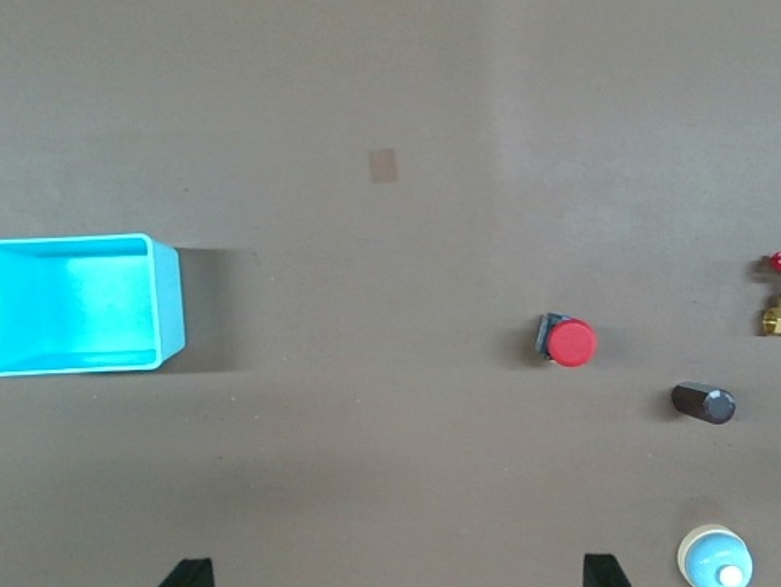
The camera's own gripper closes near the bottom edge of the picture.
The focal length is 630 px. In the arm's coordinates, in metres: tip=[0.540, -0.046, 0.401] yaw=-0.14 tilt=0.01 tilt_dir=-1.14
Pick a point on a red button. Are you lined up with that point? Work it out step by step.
Red button: at (571, 340)
Where the gripper would land: (428, 359)
Gap right in the image ≈ 0.115 m
Gap up in the image ≈ 0.023 m
Image right, in the arm's axes = (cos(yaw), sin(yaw)) = (cos(-0.14), sin(-0.14)) = (0.990, -0.140)
Image up, in the arm's axes = (-sin(yaw), cos(yaw)) = (0.140, 0.990)
Move = gap right · image right + gap up · image up = 0.115 · (0.990, -0.140) + 0.023 · (0.140, 0.990) = (0.117, 0.007) m
Goal = tip + move = (0.540, -0.046) + (0.117, 0.007) = (0.657, -0.039) m
Length of the move = √(0.117² + 0.007²) = 0.117 m
Lined up (within 0.02 m)? 0.117 ≥ 0.02, so no
